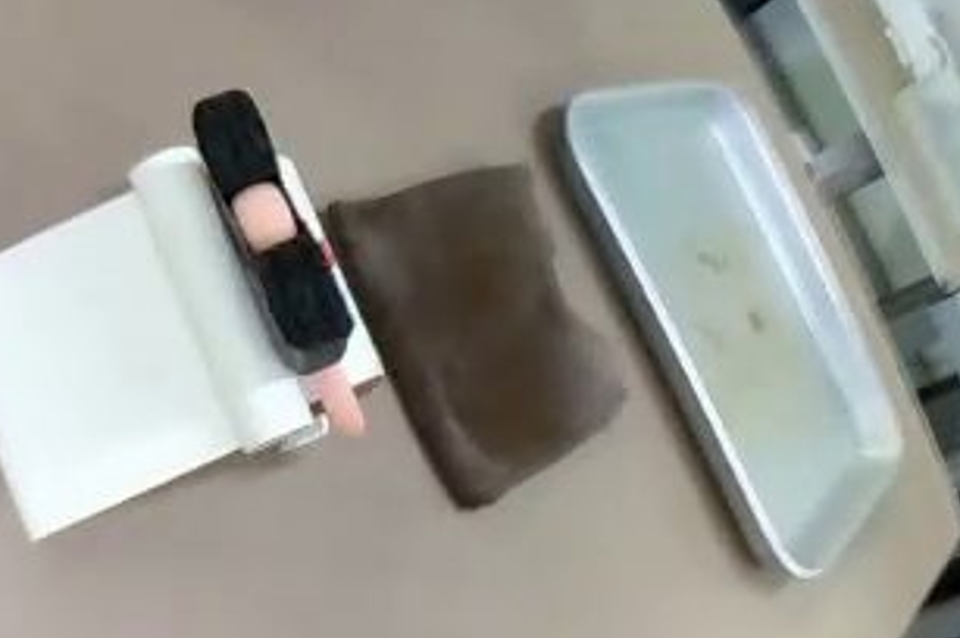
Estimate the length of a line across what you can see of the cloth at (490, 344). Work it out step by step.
Physical size ~ 16.1 cm
Endpoints: (422, 186), (543, 468)
Apparent size = sqrt((543 - 422)**2 + (468 - 186)**2) = 307 px
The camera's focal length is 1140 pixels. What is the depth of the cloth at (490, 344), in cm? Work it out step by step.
Depth = focal length * physical size / apparent size = 1140 * 16.1 / 307 = 59.8 cm
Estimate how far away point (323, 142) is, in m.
0.58
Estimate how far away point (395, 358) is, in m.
0.55
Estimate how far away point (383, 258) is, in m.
0.56
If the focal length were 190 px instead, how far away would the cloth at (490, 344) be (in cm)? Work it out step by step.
Depth = focal length * physical size / apparent size = 190 * 16.1 / 307 = 10.0 cm
